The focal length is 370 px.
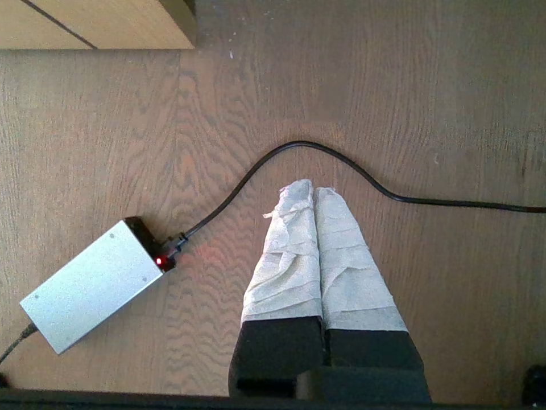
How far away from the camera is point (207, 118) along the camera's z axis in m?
0.556

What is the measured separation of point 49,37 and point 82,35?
50mm

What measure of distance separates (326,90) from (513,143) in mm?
280

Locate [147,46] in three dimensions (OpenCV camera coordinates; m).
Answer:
(-0.179, -0.226, 0.528)

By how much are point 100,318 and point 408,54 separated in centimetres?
58.2

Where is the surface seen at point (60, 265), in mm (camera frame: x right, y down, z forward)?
(-336, 96, 580)

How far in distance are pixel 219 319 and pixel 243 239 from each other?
12.9 cm

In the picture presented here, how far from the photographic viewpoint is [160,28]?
47.3cm

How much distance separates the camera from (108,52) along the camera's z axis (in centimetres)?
56.0

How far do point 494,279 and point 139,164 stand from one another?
21.96 inches

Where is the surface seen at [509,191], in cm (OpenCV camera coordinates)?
(34.4, -1.9, 53.0)

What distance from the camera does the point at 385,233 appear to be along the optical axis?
0.543 m

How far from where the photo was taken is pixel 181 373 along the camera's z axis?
57.4 cm

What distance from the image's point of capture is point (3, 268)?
1.930 feet

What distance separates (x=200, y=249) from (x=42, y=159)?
0.286 meters

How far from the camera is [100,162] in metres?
0.568

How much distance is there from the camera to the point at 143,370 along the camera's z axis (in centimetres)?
57.8

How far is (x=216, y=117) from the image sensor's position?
1.821ft
